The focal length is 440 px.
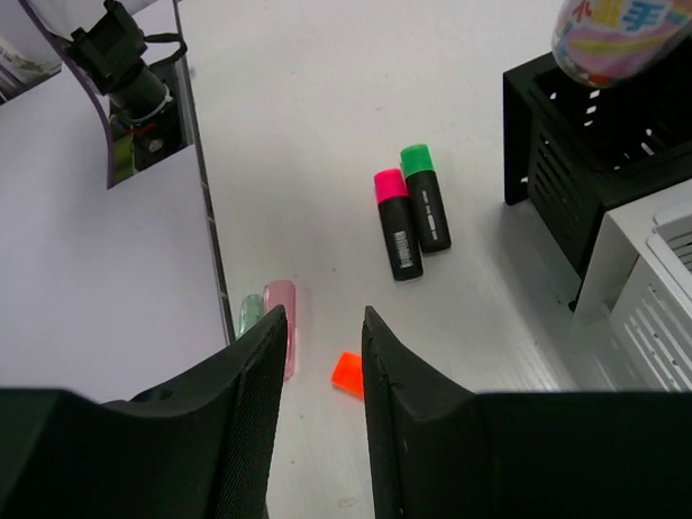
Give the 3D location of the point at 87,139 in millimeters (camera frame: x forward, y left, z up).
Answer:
(614, 365, 168)

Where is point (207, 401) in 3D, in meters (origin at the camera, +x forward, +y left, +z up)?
(0.072, 0.023, -0.024)

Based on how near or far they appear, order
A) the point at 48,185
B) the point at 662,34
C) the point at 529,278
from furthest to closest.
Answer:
the point at 48,185 > the point at 529,278 > the point at 662,34

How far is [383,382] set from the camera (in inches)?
3.42

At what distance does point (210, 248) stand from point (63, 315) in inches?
7.15

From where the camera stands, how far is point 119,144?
0.574 m

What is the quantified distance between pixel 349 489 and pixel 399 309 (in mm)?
134

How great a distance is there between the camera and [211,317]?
0.397 m

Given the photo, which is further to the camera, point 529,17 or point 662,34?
point 529,17

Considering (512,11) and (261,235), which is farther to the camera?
(512,11)

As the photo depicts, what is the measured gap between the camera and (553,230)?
324 mm

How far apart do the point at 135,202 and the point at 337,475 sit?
38.5 cm

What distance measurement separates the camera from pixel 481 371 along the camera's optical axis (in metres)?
0.305

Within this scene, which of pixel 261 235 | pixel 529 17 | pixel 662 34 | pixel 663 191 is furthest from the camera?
pixel 529 17

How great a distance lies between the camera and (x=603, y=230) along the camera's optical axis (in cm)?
20.8

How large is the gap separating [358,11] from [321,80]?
120mm

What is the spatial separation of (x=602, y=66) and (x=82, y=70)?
545 mm

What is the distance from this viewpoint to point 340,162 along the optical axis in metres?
0.440

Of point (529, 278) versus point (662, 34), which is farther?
point (529, 278)

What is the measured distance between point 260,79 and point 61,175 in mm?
304

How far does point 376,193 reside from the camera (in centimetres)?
39.5

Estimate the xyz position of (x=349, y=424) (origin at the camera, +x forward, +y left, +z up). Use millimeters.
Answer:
(315, -3, -119)

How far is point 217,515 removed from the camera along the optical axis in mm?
73
